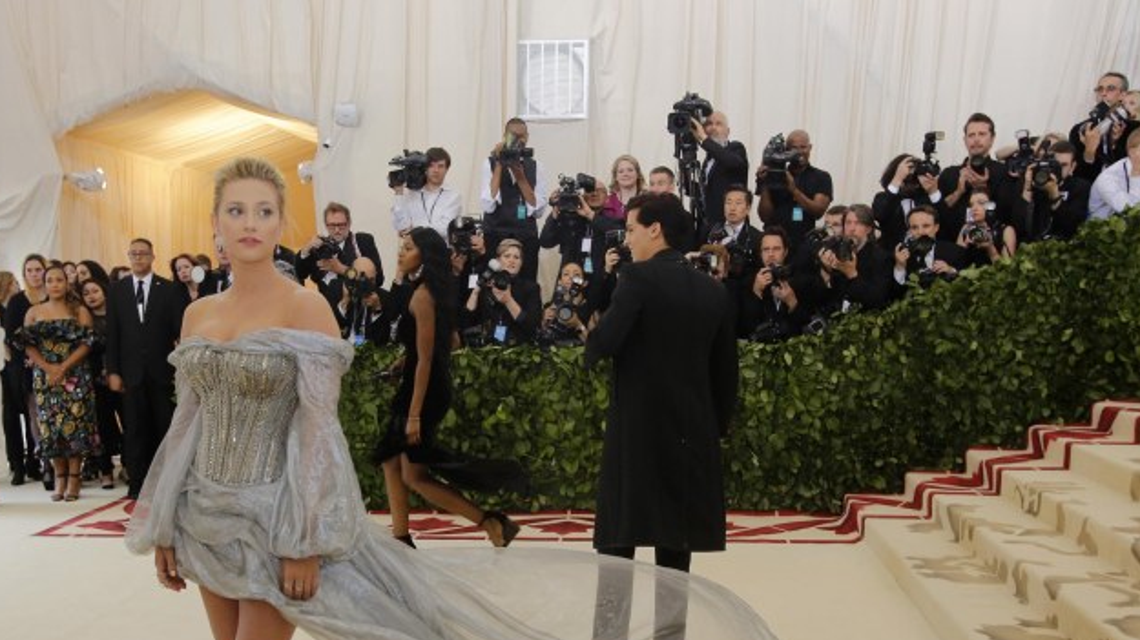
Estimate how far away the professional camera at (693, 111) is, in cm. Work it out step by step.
Edges: (668, 113), (712, 113)
True span ≈ 30.1 cm
Apparent span = 712 - 668 = 44 px
Focal length ≈ 1250 px
Depth = focal length * true span / apparent span = 1250 * 30.1 / 44 = 855.1 cm
